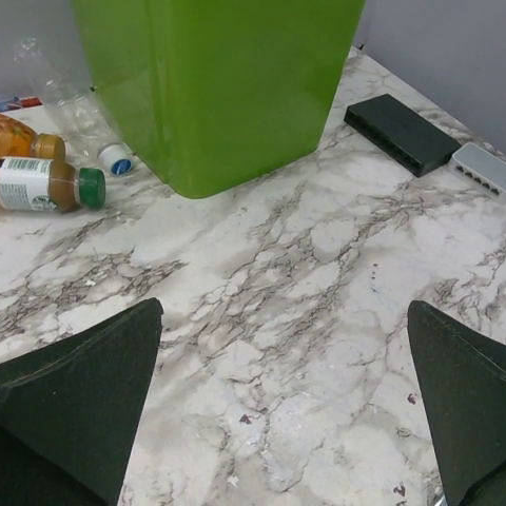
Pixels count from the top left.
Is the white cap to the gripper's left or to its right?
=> left
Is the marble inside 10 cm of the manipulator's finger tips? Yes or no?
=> no
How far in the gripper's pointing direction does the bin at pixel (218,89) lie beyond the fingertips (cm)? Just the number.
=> 29.3
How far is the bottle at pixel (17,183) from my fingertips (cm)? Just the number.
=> 37.4
